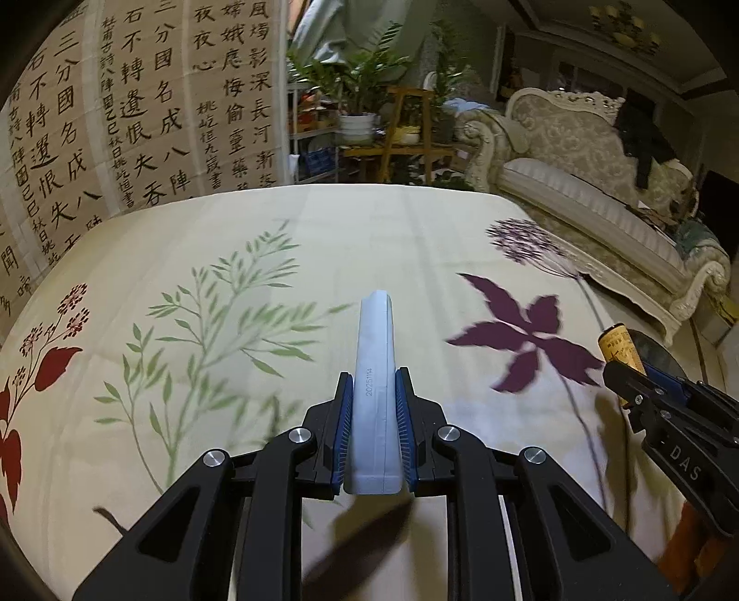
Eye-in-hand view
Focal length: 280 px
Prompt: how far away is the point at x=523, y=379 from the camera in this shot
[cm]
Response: Looks like 16.5cm.

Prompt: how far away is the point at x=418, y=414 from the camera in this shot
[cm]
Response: Looks like 8.7cm.

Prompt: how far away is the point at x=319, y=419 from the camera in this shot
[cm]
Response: Looks like 8.7cm.

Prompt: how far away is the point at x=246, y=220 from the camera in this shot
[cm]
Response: Looks like 29.4cm.

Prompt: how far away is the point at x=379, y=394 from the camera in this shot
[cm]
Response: Looks like 11.4cm.

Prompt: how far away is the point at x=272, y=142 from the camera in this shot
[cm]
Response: Looks like 81.8cm.

